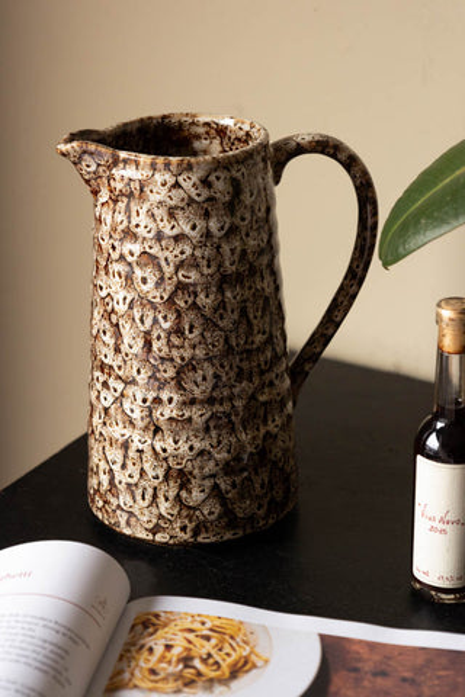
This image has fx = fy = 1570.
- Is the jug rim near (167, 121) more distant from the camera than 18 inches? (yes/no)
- Yes.
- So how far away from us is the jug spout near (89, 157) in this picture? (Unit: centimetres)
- I'd say 99.4 centimetres.
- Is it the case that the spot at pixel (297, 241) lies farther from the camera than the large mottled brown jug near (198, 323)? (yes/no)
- Yes.
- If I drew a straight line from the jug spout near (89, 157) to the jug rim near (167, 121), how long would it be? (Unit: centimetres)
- Approximately 10.1 centimetres.
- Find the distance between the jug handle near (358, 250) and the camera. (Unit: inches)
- About 42.1 inches from the camera.
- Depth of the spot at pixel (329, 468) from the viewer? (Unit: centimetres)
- 116.1 centimetres.
